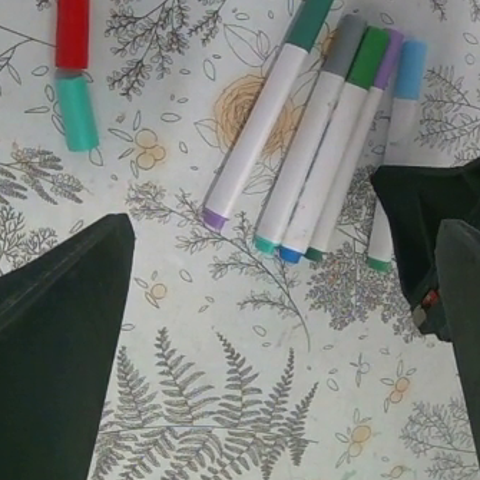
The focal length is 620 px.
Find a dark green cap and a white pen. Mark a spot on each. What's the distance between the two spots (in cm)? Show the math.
Dark green cap: pixel (317, 6), depth ≈ 28.8 cm
White pen: pixel (317, 113), depth ≈ 29.7 cm
Offset across the image ≈ 5.0 cm
Depth offset = 29.7 - 28.8 = 0.9 cm
Total distance = √(offset across the image² + depth offset²) = √(5.0² + 0.9²) = 5.1 cm
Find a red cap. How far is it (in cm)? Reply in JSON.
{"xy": [72, 2], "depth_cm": 24.4}
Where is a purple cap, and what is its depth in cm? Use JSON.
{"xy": [397, 37], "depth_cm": 30.9}
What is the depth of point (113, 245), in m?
0.134
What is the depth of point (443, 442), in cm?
38.4
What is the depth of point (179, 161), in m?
0.281
